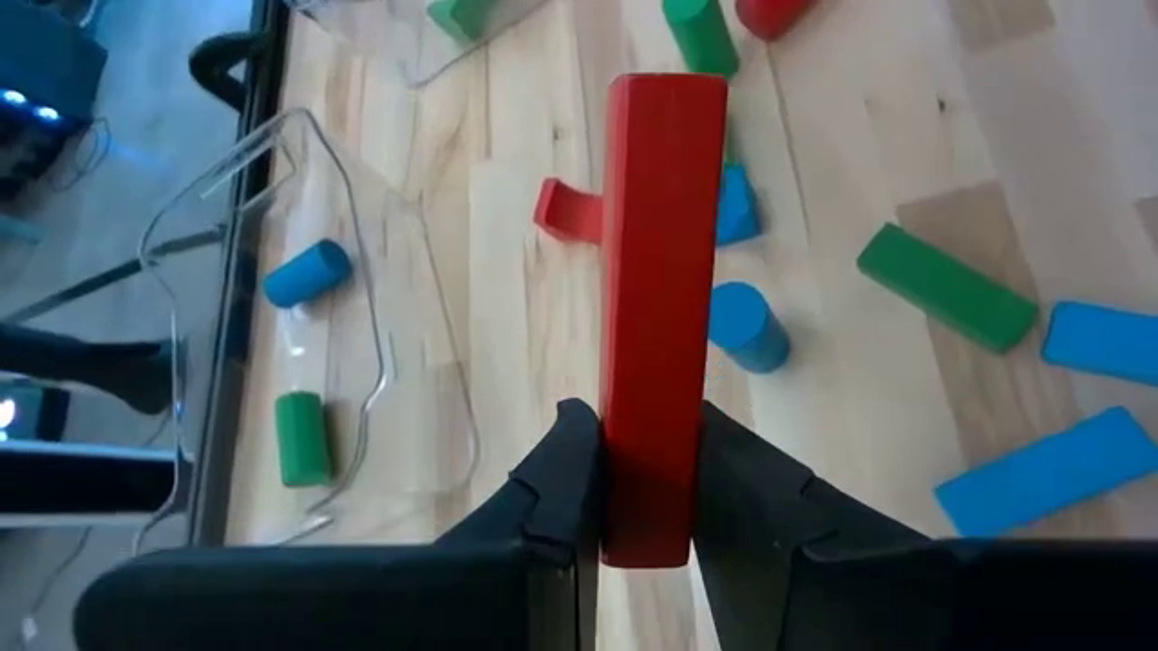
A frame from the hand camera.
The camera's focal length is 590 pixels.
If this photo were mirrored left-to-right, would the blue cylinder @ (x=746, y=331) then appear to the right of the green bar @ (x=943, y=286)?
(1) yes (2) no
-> (1)
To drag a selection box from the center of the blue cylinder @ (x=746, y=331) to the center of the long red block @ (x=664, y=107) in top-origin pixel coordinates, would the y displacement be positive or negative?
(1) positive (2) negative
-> (2)
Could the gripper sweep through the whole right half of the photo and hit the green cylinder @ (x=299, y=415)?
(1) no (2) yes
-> (1)
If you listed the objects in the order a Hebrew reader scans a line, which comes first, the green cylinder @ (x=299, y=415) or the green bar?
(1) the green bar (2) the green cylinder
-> (1)
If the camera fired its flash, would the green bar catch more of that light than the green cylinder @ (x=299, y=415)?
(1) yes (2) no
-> (1)
